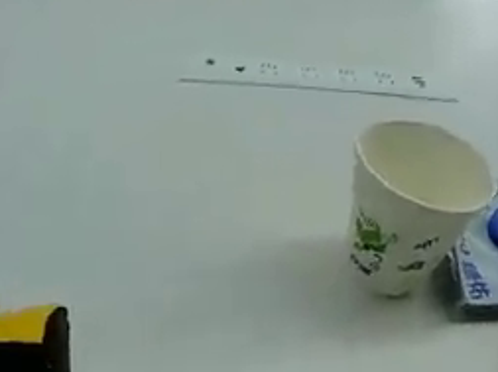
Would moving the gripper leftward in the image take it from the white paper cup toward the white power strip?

yes

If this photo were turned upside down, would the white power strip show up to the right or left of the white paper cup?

right

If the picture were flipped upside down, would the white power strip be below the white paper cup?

yes

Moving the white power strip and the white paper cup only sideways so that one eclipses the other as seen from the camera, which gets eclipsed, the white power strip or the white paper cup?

the white power strip

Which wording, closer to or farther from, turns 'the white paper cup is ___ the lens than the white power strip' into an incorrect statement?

farther from

